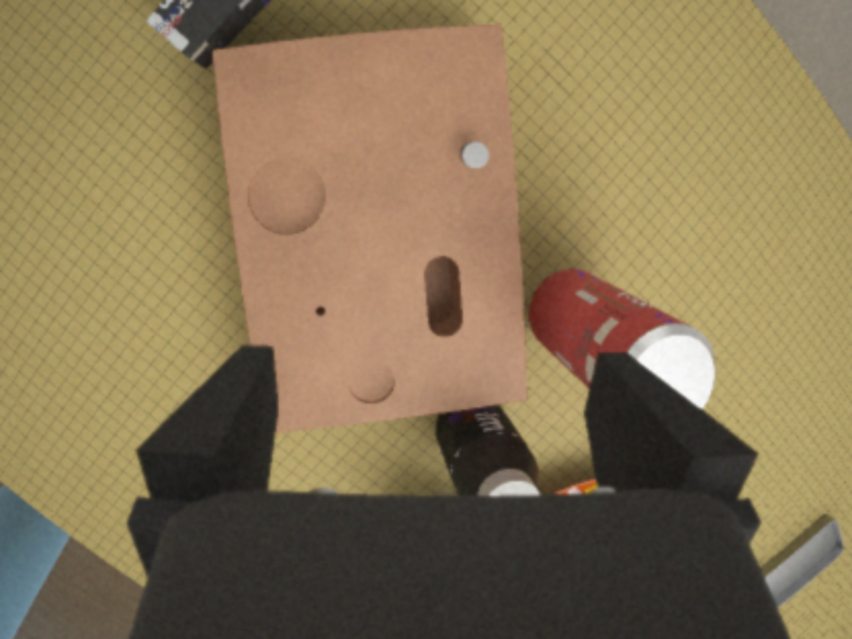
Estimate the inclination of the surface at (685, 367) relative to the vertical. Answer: Approx. 90 deg.
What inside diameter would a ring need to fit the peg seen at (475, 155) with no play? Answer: Approx. 1.3 cm.
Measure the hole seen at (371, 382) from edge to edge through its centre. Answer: Approx. 2.5 cm.
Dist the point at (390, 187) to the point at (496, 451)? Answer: Approx. 14.6 cm.
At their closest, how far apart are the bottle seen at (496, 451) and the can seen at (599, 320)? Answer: Approx. 4.6 cm.
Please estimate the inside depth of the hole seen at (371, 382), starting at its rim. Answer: Approx. 0.4 cm.
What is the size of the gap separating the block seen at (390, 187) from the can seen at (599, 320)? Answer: Approx. 1.5 cm.
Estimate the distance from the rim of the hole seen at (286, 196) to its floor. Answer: Approx. 0.4 cm.
